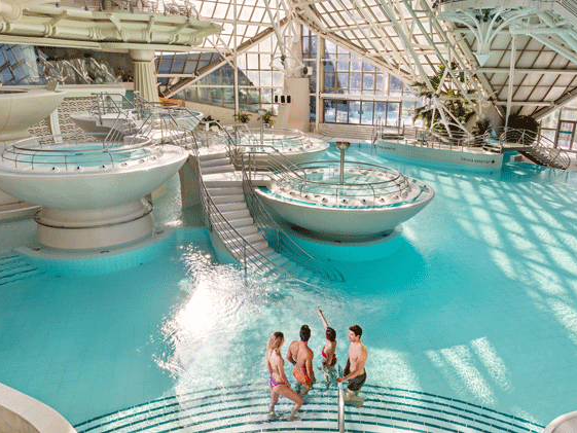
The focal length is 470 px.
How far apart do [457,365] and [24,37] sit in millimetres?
18137

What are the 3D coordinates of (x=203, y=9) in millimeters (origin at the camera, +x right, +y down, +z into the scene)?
(-4875, -11801, 26906)

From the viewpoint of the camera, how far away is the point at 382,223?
418 inches

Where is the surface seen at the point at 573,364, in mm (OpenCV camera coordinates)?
(4129, 2147, 6850)

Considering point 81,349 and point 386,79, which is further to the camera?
point 386,79

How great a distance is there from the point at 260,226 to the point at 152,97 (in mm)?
13603

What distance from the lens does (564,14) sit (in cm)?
1278

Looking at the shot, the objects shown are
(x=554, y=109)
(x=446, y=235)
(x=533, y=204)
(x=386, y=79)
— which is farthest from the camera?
(x=386, y=79)

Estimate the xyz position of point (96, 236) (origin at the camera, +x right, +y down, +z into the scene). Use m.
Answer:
(-4.39, 0.45, 10.74)

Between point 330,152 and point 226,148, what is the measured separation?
11.4 metres

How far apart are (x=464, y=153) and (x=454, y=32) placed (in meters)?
4.99

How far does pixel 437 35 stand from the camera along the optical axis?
22.3 metres

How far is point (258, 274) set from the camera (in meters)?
9.79

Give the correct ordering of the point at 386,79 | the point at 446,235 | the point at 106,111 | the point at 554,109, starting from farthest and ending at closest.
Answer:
the point at 386,79
the point at 554,109
the point at 106,111
the point at 446,235

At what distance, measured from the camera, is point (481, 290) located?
9.18m

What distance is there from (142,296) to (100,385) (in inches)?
103

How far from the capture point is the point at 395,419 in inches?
226

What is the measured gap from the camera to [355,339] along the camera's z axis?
5.54 meters

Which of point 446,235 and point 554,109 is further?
point 554,109

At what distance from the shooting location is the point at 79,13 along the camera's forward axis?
17599mm

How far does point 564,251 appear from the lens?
11.1m

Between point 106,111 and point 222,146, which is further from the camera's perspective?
point 106,111

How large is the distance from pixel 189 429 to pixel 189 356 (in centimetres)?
153
